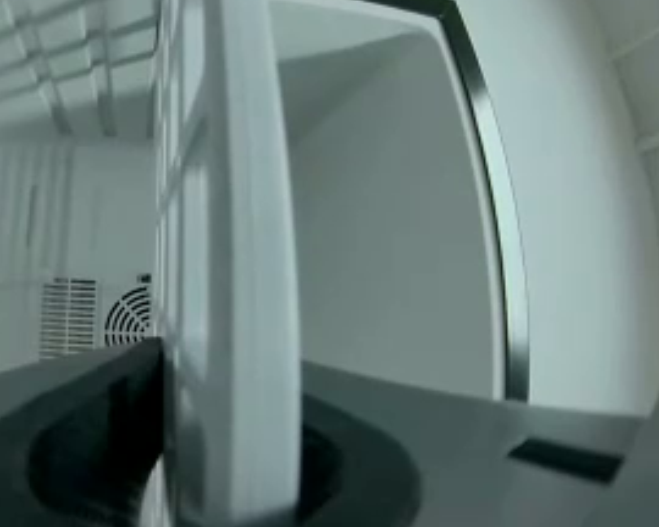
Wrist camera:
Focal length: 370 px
measured depth of the point at (416, 415) - 0.081 m
range to the point at (411, 401) - 0.086 m
range the point at (416, 415) to the point at (411, 401) - 0.006 m
the point at (91, 89) distance from viewpoint - 0.190 m
the point at (367, 57) depth - 0.220 m
